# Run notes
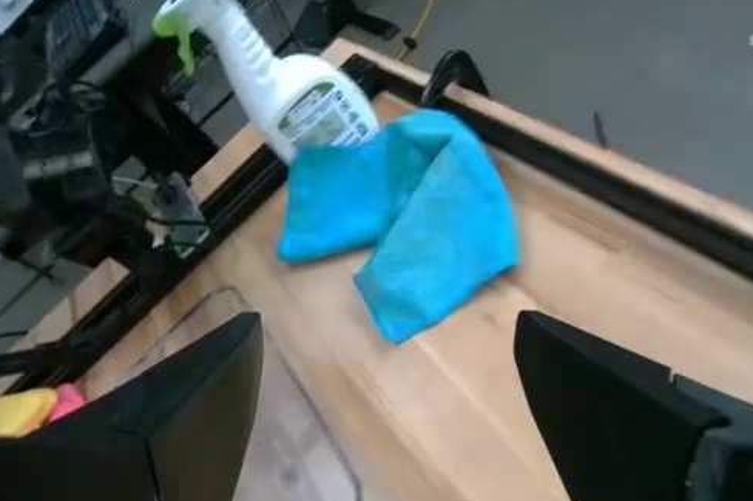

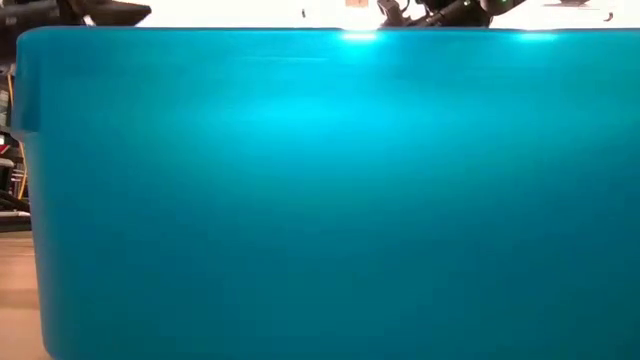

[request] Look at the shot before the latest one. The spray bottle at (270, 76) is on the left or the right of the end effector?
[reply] left
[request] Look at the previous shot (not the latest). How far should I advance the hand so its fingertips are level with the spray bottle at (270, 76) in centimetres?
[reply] 41.3 cm
